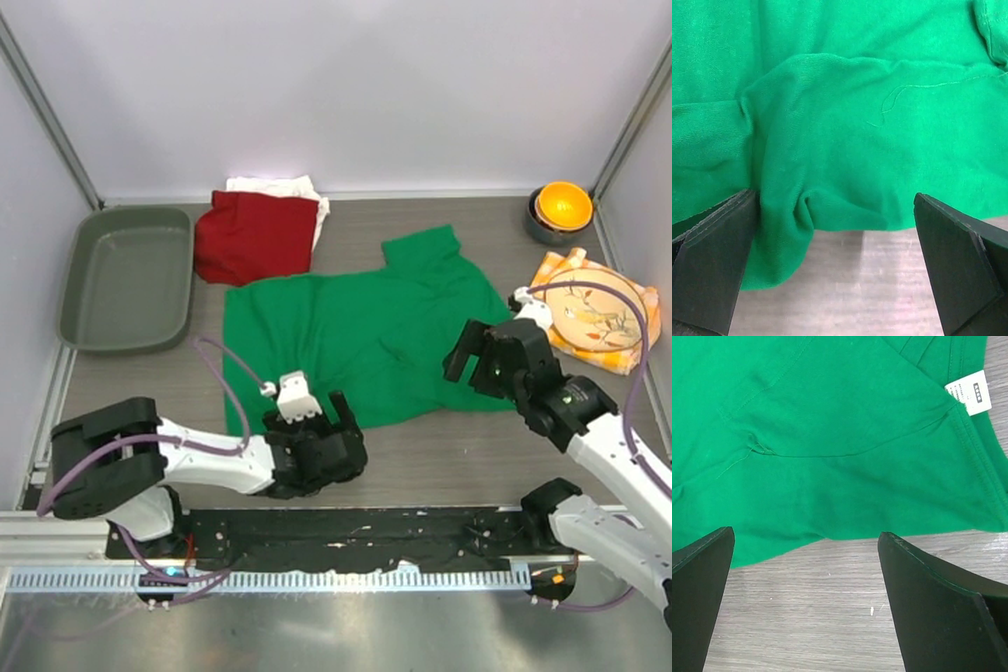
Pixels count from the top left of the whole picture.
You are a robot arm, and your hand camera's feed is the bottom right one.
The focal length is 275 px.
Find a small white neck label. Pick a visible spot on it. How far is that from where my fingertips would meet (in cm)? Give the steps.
Where the fingertips would meet: pixel (804, 536), depth ≈ 14.9 cm
Small white neck label: pixel (968, 395), depth ≈ 22.5 cm
Ahead = object depth - fingertip depth = 22.5 - 14.9 = 7.6 cm
Right of the fingertips ≈ 13.4 cm
Down from the fingertips ≈ -10.8 cm
Total distance = sqrt(ahead^2 + right^2 + down^2) = sqrt(7.6^2 + 13.4^2 + (-10.8)^2) = 18.8 cm
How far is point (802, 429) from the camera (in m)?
0.276
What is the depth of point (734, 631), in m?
0.325
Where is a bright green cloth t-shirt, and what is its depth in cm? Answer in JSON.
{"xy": [794, 440], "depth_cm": 28.0}
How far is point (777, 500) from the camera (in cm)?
29.1
